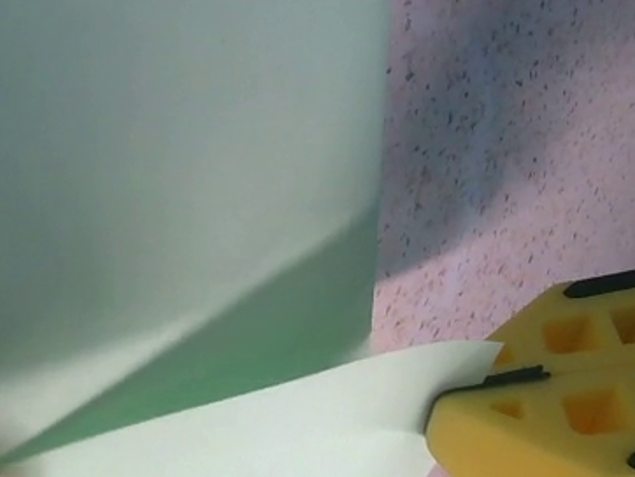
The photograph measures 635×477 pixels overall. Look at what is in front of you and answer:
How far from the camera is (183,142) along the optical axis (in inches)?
4.32

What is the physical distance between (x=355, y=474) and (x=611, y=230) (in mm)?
262

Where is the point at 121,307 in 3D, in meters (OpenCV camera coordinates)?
(-0.032, 0.011, 0.107)

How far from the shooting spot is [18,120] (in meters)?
0.085

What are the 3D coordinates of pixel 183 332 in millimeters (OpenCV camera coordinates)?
(-24, 17, 120)

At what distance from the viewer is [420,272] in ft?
0.641

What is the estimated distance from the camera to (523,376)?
13.5 cm

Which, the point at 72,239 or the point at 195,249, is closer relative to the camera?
the point at 72,239

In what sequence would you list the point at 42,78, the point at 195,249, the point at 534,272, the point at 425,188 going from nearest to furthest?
the point at 42,78, the point at 195,249, the point at 425,188, the point at 534,272

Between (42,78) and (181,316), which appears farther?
(181,316)

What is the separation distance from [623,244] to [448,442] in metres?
0.293

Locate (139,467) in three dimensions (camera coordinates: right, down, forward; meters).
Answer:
(-0.029, 0.038, 0.109)

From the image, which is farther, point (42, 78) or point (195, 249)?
point (195, 249)

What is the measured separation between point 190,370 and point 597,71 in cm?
21.1

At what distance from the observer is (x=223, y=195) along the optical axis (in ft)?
0.396

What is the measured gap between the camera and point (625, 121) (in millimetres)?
322

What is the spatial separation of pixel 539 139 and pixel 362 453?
14.2 cm

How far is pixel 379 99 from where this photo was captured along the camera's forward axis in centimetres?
15.4

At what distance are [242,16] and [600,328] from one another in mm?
91

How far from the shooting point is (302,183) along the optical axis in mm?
139

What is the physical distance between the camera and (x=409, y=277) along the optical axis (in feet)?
0.628

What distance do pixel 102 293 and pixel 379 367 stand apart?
53 millimetres

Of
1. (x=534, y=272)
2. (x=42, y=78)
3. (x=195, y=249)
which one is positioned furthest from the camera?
(x=534, y=272)
